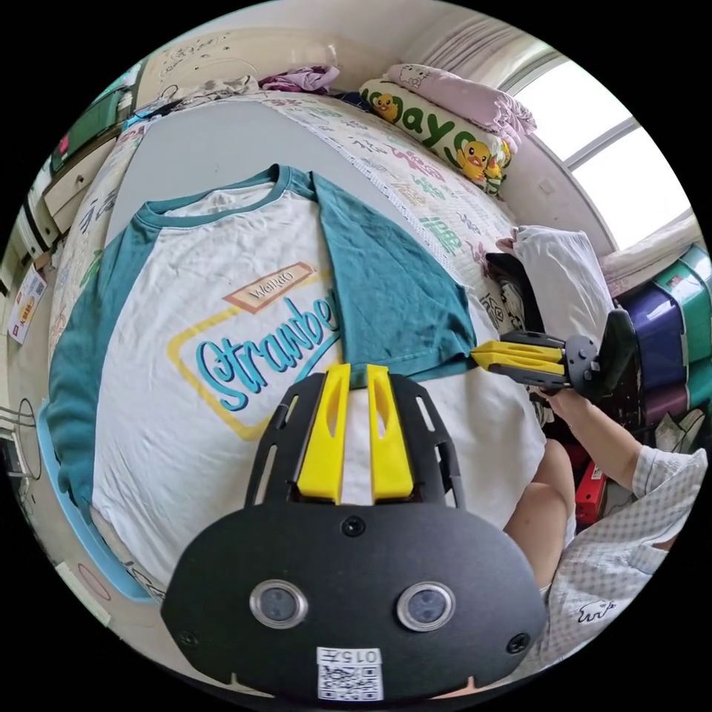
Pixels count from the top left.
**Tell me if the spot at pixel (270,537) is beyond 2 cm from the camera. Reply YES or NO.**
YES.

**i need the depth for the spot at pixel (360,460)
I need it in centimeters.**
17.3 cm.

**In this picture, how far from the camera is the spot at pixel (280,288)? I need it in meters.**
0.187 m.

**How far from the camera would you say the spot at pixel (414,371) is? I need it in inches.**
8.6 in.

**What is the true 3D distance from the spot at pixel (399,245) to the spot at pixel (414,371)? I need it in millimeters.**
180 mm.

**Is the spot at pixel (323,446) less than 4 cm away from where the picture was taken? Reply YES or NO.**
NO.

